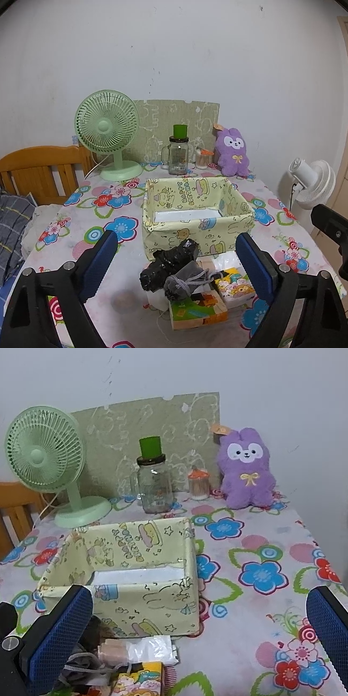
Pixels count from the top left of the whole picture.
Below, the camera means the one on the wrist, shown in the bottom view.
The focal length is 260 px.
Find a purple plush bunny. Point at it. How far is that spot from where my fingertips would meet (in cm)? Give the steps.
Where the fingertips would meet: at (200, 585), depth ≈ 12.9 cm
Purple plush bunny: at (245, 469), depth ≈ 61.4 cm
Ahead = object depth - fingertip depth = 61.4 - 12.9 = 48.5 cm
Right of the fingertips ≈ 11.2 cm
Down from the fingertips ≈ -14.3 cm
Total distance = √(ahead² + right² + down²) = √(48.5² + 11.2² + (-14.3)²) = 51.8 cm
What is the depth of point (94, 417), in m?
0.67
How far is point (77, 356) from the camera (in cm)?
58.7
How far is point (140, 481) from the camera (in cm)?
61.5
